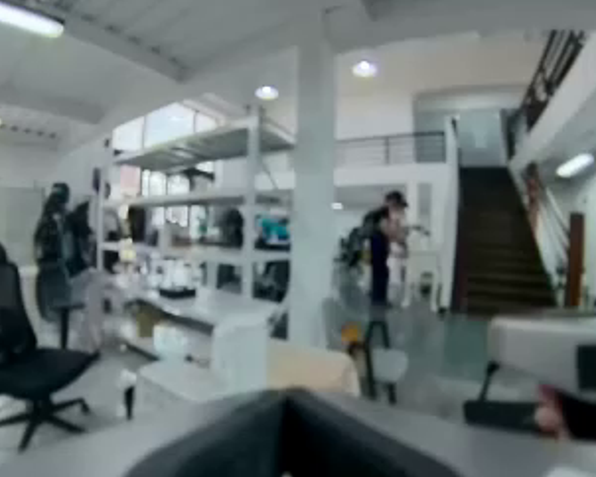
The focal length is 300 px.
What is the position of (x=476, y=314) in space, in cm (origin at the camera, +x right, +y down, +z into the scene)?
(227.0, 95.4, 342.7)

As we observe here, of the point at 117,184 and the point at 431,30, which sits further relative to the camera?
the point at 117,184

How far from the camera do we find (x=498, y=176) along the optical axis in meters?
5.75

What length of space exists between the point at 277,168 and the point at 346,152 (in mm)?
1956

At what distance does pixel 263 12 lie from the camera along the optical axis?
1959 mm

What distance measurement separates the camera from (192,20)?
198.5 cm

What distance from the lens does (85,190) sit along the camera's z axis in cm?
482.9

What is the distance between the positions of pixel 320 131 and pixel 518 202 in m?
4.95

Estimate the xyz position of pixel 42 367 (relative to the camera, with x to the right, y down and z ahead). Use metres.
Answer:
(-1.284, 0.658, 1.132)

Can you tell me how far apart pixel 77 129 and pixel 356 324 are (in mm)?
4924

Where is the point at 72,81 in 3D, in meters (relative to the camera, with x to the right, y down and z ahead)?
(-2.573, -1.832, 2.659)

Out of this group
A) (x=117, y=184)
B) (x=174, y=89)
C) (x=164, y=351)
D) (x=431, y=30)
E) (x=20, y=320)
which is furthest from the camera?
(x=117, y=184)

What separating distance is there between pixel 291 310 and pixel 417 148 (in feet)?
21.80

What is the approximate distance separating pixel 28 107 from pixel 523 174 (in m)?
8.19

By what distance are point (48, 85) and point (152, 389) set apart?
12.504 feet

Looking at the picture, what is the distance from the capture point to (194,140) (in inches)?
80.29

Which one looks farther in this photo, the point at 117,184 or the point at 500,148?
the point at 500,148

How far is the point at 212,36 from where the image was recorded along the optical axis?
2221 mm

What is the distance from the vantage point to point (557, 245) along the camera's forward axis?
351.4 centimetres

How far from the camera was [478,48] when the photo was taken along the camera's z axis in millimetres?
5895

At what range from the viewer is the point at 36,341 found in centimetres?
138.4

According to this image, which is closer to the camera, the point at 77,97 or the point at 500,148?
the point at 77,97

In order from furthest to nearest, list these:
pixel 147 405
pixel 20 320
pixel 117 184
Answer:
1. pixel 117 184
2. pixel 20 320
3. pixel 147 405
